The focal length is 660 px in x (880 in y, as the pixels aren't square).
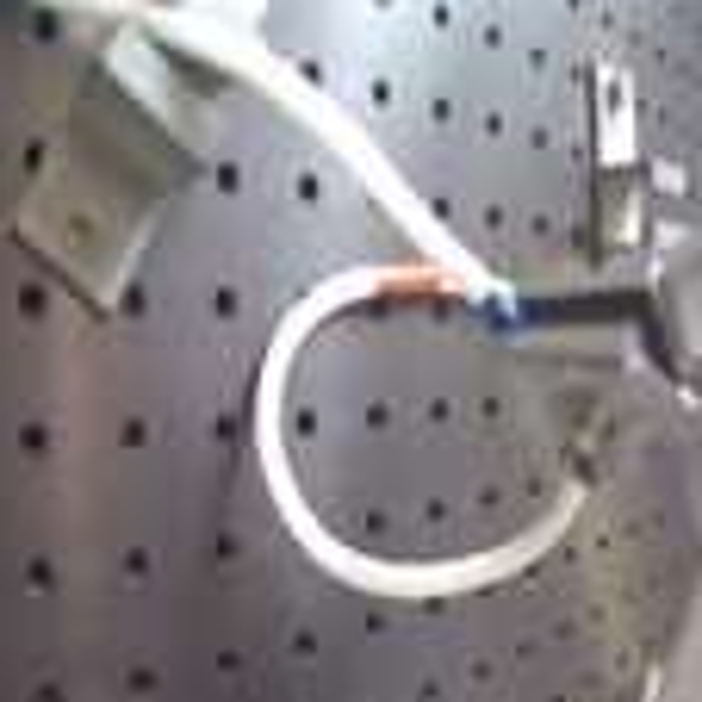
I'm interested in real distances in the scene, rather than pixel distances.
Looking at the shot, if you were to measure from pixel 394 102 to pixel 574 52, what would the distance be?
0.10 meters

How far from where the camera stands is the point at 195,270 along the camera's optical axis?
163mm

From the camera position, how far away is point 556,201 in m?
0.24

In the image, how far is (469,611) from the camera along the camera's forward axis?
222 millimetres

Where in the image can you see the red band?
(413,282)

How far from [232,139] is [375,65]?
5.1 cm

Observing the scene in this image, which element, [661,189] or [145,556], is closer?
[145,556]

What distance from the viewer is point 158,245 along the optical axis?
0.514ft

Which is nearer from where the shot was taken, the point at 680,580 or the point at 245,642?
the point at 245,642

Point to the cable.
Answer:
[270, 419]

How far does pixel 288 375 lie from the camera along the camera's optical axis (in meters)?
0.18

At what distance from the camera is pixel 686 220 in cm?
30.2

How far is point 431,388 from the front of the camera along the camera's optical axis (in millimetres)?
208

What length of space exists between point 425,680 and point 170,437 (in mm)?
111

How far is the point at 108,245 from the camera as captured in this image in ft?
0.48

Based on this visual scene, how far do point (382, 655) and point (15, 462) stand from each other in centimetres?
12.0

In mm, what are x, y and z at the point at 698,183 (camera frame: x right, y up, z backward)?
(185, 68, -311)

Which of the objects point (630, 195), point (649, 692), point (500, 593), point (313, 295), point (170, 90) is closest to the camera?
point (170, 90)

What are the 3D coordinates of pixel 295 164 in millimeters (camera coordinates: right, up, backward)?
(-16, 39, -178)
